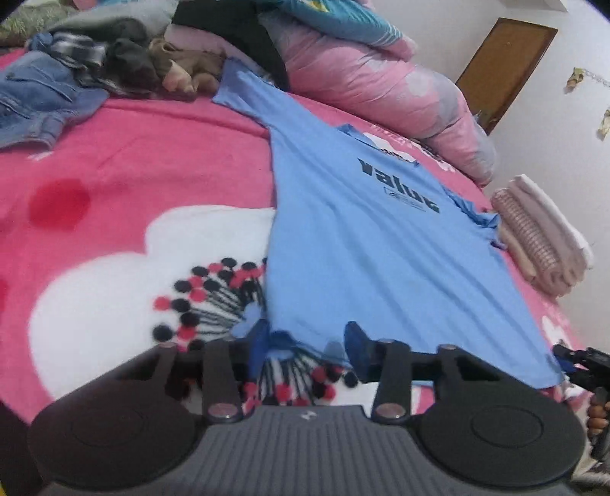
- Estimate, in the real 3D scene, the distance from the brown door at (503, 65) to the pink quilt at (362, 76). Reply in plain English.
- From the brown door at (503, 65) to the pink quilt at (362, 76) it is 216.6 cm.
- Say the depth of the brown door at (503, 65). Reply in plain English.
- The depth of the brown door at (503, 65) is 155.4 cm.
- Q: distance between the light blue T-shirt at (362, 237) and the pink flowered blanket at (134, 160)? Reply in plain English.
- As the crow flies, the light blue T-shirt at (362, 237) to the pink flowered blanket at (134, 160) is 22.4 cm.
